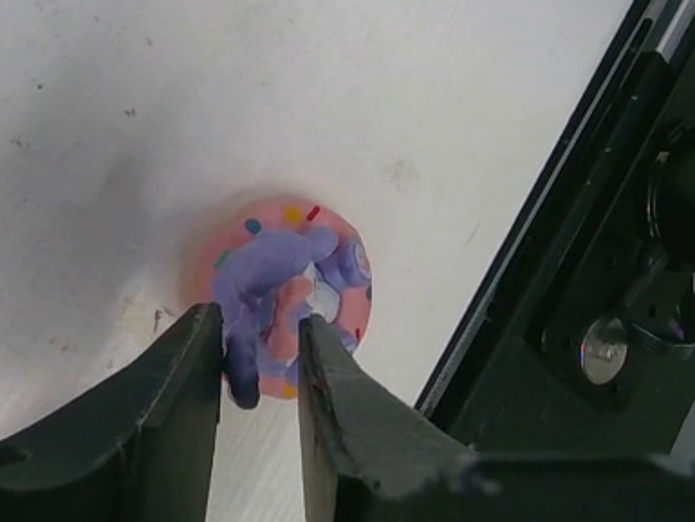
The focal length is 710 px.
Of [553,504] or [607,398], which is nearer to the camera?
[553,504]

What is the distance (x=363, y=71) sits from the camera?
24.2 cm

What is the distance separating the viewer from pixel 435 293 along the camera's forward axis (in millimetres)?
271

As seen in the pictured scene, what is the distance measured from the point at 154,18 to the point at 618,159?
0.668 feet

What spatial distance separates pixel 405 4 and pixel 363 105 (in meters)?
0.039

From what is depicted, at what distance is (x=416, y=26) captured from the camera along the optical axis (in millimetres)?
252

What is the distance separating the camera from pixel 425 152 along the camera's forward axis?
260mm

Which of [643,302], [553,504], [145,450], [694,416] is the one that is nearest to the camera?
[553,504]

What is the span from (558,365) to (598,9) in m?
0.148

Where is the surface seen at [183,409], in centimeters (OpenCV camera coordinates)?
(-2.2, 2.0, 9.4)

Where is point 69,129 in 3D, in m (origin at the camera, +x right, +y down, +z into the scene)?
(-0.078, -0.037, 0.192)

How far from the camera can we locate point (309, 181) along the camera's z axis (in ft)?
0.773

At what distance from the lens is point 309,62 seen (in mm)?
230

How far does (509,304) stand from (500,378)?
3.0 cm

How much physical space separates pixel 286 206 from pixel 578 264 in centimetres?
13.8

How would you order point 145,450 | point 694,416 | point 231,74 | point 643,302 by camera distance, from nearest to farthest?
1. point 145,450
2. point 231,74
3. point 643,302
4. point 694,416

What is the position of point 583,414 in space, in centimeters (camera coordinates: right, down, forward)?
(10.3, 6.7, 32.3)

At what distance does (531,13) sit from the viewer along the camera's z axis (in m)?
0.280

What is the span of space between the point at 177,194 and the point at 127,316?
0.040m

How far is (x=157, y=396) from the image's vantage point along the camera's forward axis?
9.3 centimetres

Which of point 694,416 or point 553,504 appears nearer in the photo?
point 553,504

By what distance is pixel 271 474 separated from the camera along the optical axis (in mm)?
241

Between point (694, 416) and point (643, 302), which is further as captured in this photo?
point (694, 416)
